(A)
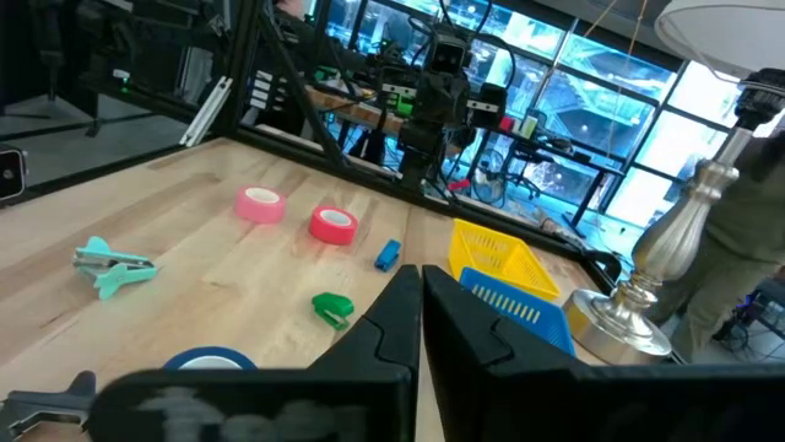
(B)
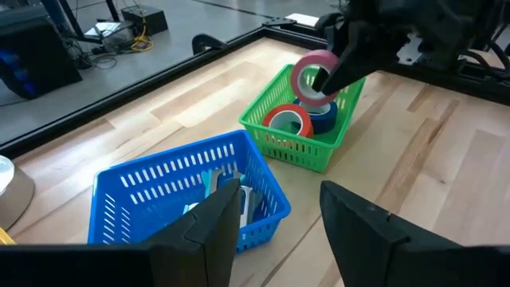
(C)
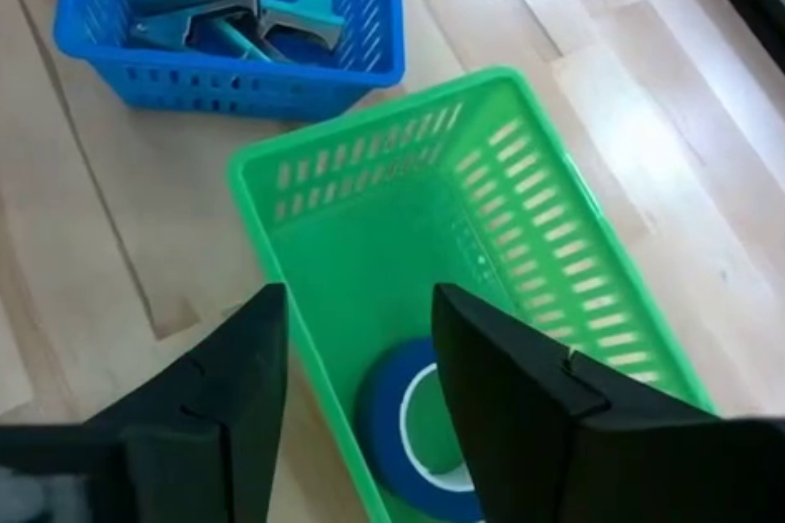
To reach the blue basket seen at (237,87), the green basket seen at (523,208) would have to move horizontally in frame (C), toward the left.
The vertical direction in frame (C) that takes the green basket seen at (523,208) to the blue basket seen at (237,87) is up.
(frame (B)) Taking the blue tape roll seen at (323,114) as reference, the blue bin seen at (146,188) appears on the left side in the photo.
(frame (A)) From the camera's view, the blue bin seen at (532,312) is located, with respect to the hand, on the right.
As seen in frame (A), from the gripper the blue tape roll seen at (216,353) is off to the left.
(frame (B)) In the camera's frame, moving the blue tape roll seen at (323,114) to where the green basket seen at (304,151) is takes 3.4 centimeters to the left, 4.8 centimeters down and 4.8 centimeters back.
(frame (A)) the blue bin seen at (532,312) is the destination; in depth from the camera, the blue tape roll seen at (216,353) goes farther
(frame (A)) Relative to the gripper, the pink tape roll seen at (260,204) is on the left.
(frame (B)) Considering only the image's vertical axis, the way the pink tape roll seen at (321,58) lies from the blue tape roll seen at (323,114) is up.
